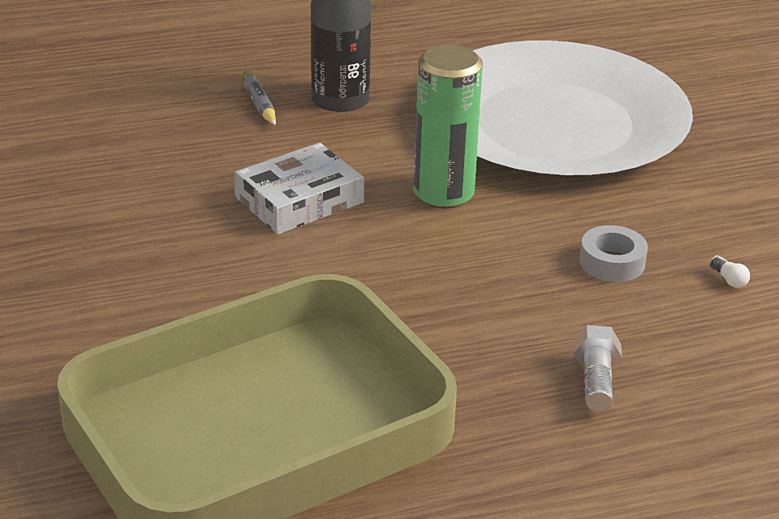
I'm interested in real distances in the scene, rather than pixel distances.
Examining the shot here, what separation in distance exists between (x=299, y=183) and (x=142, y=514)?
0.403 meters

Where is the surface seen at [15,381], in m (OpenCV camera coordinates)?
(-0.273, 0.089, 1.107)

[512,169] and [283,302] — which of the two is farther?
[512,169]

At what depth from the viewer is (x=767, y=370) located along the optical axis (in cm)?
113.8

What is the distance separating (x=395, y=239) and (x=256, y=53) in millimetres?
353

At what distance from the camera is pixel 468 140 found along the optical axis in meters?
1.269

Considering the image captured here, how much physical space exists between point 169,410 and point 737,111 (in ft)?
2.182

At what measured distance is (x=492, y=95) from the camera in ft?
4.792

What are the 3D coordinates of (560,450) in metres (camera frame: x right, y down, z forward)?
(0.119, 0.134, 1.061)

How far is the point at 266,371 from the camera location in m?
1.118

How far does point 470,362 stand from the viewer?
113.8 centimetres

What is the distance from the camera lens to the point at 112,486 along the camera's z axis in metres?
0.986

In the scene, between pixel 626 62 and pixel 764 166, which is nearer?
pixel 764 166

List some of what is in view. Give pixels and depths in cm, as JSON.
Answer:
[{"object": "bulb", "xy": [731, 272], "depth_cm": 121.2}]

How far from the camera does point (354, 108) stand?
4.717ft

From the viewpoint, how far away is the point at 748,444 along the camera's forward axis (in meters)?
1.070

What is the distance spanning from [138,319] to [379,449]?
25.6cm

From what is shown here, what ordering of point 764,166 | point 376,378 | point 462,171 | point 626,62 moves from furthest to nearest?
1. point 626,62
2. point 764,166
3. point 462,171
4. point 376,378
